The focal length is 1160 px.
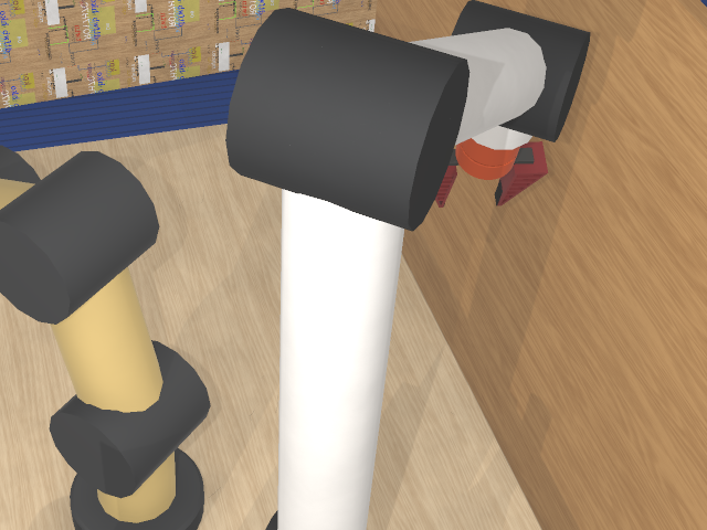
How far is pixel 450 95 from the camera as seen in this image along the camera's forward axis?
0.630m

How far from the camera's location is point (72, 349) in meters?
1.057

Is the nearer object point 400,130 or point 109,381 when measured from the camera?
point 400,130

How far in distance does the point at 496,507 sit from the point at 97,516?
44.1 centimetres

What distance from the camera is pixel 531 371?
1.409m

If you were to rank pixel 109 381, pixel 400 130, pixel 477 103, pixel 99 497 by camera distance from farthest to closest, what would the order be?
pixel 99 497 > pixel 109 381 > pixel 477 103 > pixel 400 130

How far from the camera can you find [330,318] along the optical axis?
737mm

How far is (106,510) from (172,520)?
70 millimetres

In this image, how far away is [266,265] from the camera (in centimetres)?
155.7

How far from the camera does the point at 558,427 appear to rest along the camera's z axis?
136.3 centimetres

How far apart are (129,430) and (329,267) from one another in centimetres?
46.6

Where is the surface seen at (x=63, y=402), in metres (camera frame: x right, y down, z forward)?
(-0.342, 0.162, 1.365)

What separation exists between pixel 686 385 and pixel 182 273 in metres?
0.710

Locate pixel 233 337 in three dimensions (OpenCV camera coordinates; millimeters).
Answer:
(-151, 91, 1460)

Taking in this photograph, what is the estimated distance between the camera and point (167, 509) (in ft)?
4.038

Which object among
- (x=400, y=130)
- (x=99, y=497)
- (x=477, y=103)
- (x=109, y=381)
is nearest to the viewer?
(x=400, y=130)

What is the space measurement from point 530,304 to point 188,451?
43.8 cm

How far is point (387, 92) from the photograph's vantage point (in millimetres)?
609

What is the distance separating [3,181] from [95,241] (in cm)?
23.9

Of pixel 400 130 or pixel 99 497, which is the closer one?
pixel 400 130

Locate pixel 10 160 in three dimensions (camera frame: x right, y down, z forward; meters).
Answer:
(-0.381, -0.116, 1.284)

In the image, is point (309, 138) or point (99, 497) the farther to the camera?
point (99, 497)

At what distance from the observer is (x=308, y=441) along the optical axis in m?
0.847
